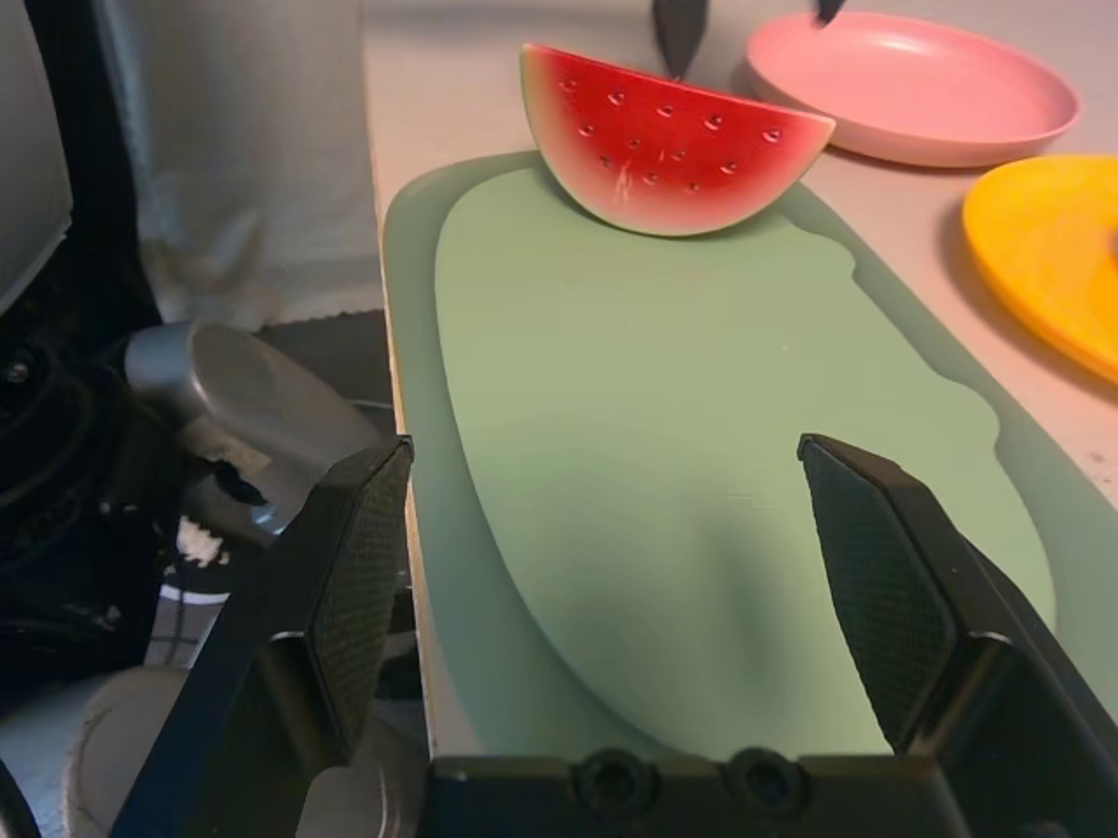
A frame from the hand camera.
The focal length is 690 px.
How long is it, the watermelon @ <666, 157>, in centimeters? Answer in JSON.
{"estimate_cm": 11.6}
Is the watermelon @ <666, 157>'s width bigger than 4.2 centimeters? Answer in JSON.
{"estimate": true}
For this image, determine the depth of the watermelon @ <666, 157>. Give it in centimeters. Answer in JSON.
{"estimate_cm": 29.7}
